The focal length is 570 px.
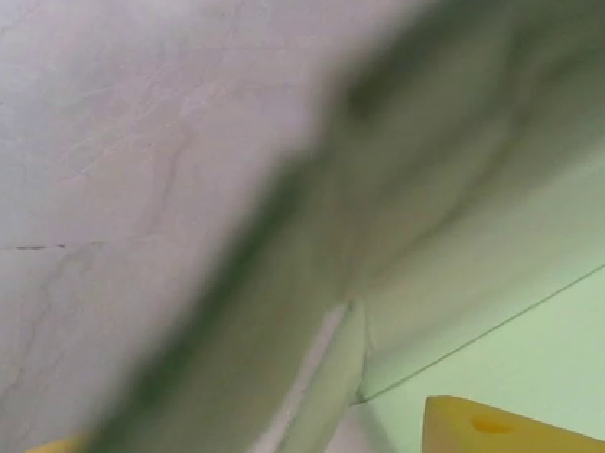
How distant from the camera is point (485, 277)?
0.616ft

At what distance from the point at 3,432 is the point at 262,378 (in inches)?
3.34

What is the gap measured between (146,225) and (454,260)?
108 millimetres

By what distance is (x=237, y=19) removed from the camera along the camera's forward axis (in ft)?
0.741

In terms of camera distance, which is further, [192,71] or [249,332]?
[192,71]

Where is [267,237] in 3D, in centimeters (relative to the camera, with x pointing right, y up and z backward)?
(-1.2, -0.4, -19.8)

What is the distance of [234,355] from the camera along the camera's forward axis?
7.33 inches

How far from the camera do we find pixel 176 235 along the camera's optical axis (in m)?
0.200

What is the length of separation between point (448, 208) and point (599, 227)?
51 mm

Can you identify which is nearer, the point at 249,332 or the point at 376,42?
the point at 249,332

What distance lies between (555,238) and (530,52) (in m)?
0.075

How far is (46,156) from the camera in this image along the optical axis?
212 mm

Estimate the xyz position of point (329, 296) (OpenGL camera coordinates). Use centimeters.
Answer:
(0.9, -2.3, -19.1)

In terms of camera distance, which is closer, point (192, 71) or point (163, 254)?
point (163, 254)

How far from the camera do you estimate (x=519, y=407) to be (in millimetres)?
176

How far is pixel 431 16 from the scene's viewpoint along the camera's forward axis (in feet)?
0.726

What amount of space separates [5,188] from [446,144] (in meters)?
0.163

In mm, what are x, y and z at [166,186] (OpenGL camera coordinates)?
(-49, 14, -206)

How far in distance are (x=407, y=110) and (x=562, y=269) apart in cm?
7.8

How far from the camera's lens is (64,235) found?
0.203 meters

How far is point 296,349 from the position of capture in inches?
7.31
